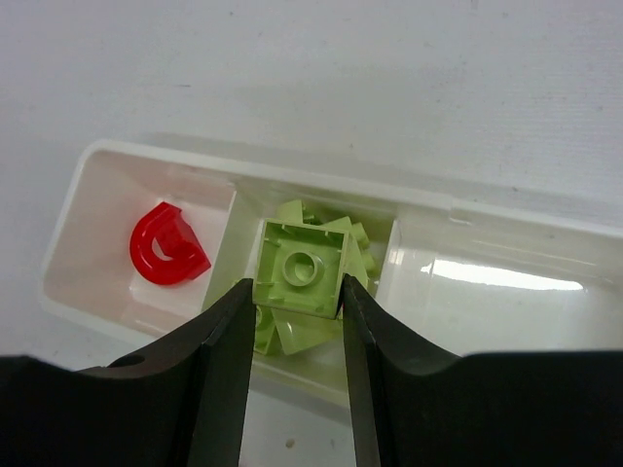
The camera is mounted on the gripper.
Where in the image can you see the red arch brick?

<166, 244>

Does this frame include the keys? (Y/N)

N

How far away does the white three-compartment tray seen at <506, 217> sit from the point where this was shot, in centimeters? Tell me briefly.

Depth: 14.9cm.

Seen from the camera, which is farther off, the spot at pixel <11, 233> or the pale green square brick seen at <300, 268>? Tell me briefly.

Farther: the spot at pixel <11, 233>

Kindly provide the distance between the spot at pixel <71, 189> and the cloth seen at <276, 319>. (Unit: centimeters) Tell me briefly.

This photo doesn't show any cloth.

